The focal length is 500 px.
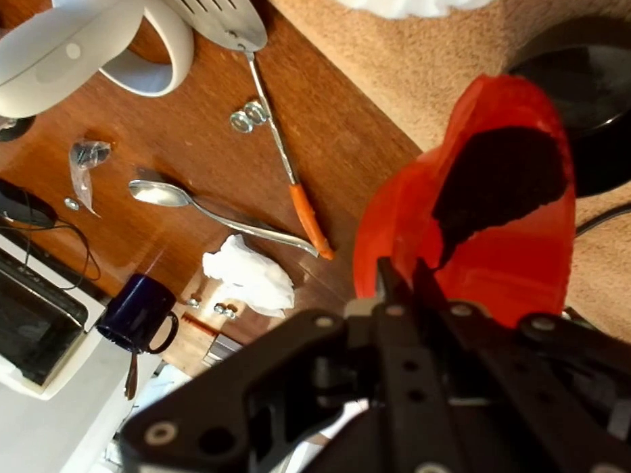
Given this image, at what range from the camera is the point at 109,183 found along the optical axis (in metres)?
0.58

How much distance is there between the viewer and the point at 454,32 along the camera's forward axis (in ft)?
0.84

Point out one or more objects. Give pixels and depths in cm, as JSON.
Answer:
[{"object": "mug", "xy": [138, 312], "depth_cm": 75.0}, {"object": "black cup", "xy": [622, 120], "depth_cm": 25.1}, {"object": "red cup", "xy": [503, 268], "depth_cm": 21.5}, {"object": "orange-handled spatula", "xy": [310, 221], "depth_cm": 43.9}, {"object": "spoon", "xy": [161, 192], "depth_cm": 51.1}]

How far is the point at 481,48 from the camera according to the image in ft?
0.84

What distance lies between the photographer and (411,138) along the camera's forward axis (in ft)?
1.07

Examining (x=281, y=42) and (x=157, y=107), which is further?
(x=157, y=107)

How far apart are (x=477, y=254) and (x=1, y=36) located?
45.8 centimetres

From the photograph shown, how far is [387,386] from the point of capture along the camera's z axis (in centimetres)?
9.1

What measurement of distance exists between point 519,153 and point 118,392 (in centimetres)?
194.9

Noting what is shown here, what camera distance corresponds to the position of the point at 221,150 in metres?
0.44

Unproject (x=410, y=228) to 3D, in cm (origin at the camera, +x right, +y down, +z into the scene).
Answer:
(3.0, -0.3, 16.0)

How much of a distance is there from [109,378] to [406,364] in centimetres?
198.4

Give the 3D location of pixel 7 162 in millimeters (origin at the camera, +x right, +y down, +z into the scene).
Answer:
(-417, -100, 665)

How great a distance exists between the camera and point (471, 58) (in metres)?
0.26

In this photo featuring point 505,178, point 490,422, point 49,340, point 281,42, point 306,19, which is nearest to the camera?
point 490,422

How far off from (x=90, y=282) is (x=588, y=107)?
871 mm

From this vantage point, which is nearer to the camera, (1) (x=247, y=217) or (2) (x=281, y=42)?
(2) (x=281, y=42)

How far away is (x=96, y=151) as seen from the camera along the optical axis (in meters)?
0.51
